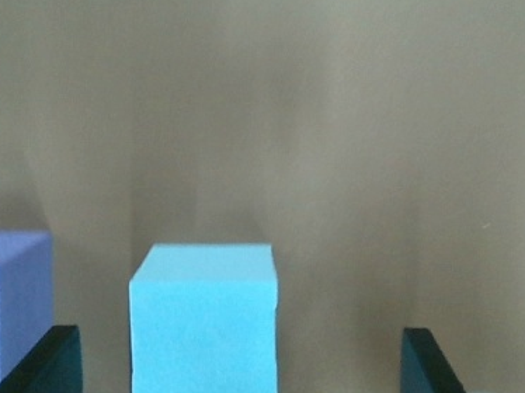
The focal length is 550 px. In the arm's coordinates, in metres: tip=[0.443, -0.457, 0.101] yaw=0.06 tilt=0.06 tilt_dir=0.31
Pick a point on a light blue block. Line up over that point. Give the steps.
Light blue block: pixel (204, 301)
Going straight down, the gripper lands at: (241, 302)
Offset right in the picture ≈ -0.015 m
Offset up in the picture ≈ 0.001 m
Picture right, in the arm's axes = (cos(yaw), sin(yaw)) = (cos(0.06), sin(0.06)) = (0.998, 0.060)
Picture up, in the arm's axes = (-sin(yaw), cos(yaw)) = (-0.060, 0.998)
Move = offset right × picture right + offset up × picture up = -0.015 × (0.998, 0.060) + 0.001 × (-0.060, 0.998) = (-0.015, 0.000) m
New position = tip + move = (0.443, -0.457) + (-0.015, 0.000) = (0.428, -0.457) m
Distance to move = √((-0.015)² + 0.000²) = 0.015 m
Lined up before the move (within 0.02 m)? 0.015 < 0.02, so yes
